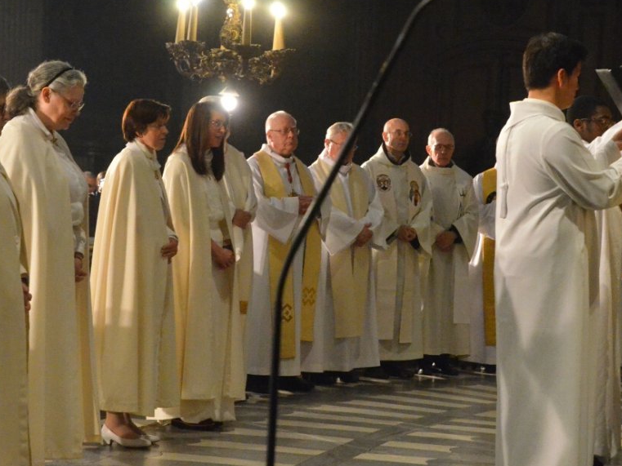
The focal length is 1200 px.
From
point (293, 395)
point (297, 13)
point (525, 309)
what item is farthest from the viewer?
point (297, 13)

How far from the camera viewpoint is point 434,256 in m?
10.1

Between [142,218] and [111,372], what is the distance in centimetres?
83

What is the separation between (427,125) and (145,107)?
920cm

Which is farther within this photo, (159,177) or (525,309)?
(159,177)

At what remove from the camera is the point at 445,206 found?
10.2 m

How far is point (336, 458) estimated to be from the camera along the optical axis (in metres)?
6.22

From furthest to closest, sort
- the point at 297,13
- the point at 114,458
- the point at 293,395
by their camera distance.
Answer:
the point at 297,13, the point at 293,395, the point at 114,458

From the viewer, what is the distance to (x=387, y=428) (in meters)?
7.15

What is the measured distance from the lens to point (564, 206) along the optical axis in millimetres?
4791

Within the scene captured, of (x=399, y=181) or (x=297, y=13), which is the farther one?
(x=297, y=13)

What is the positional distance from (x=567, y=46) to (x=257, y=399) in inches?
167

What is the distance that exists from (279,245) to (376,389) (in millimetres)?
1311

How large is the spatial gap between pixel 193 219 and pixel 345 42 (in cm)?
912

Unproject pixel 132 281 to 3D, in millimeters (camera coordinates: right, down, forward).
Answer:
(-936, 258, 6380)

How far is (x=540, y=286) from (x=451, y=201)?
214 inches

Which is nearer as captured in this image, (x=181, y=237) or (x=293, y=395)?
(x=181, y=237)

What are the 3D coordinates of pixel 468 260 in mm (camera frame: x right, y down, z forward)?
(1342, 236, 10191)

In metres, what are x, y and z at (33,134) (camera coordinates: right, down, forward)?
(-1.26, -0.45, 5.52)

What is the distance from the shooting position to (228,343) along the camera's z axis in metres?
7.27

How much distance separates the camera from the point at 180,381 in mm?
6894

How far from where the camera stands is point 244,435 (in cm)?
687

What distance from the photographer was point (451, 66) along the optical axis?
15.4m
